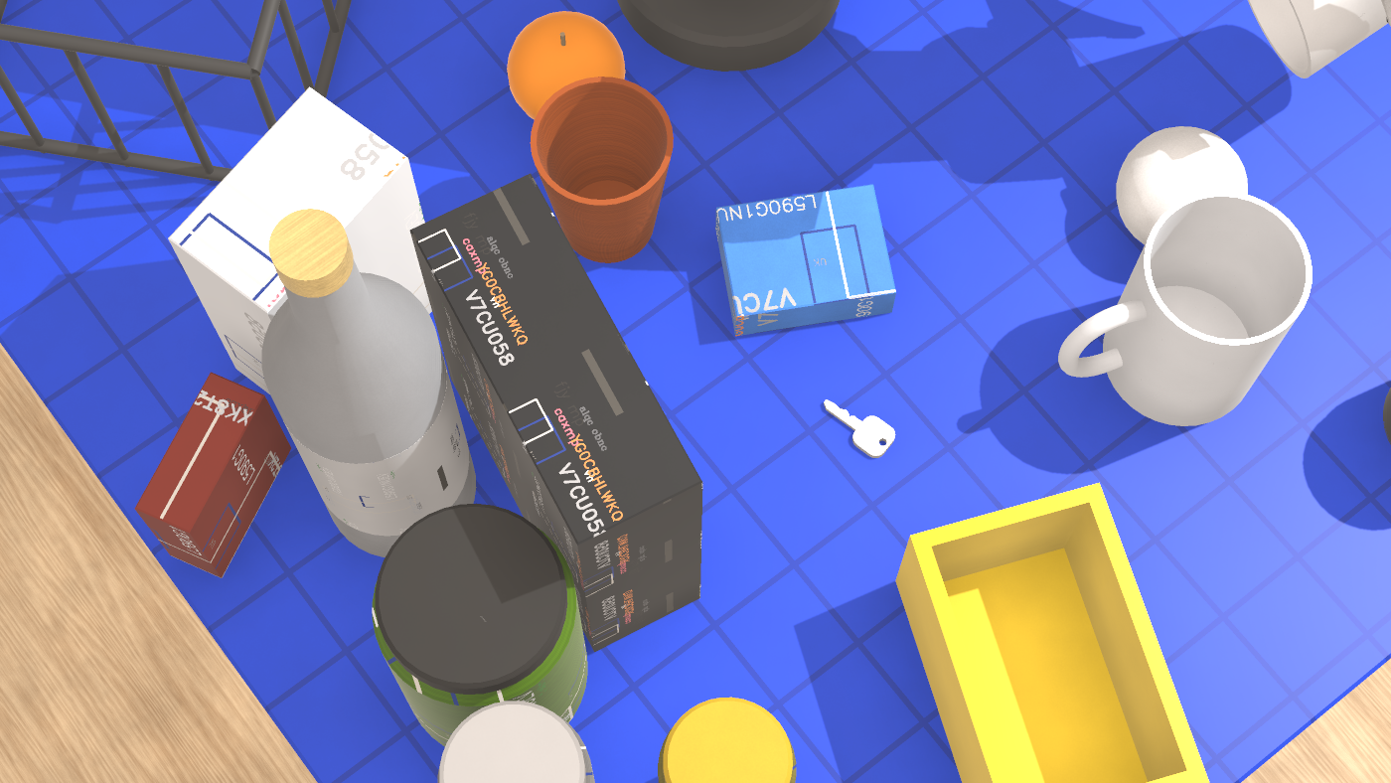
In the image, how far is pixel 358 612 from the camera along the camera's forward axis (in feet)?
3.702

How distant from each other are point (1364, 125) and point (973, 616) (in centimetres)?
35.2

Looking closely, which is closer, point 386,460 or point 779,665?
point 386,460

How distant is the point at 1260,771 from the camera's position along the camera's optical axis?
6.623ft

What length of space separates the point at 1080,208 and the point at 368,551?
0.414 metres

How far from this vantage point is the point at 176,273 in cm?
119.1

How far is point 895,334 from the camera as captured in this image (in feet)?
3.874

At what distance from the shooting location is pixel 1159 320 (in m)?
1.072

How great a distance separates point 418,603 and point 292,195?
0.642 feet

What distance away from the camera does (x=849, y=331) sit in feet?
3.875

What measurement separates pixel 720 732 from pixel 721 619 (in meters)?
0.157

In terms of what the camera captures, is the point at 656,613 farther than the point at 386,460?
Yes

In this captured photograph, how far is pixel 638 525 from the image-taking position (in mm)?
964

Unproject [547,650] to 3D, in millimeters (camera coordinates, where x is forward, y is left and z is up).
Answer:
(977, 63, -111)

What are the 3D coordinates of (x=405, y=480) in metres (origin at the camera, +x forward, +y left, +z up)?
(1.032, 0.132, -0.040)

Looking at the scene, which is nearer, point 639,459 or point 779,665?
point 639,459

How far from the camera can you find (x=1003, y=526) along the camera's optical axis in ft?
3.485
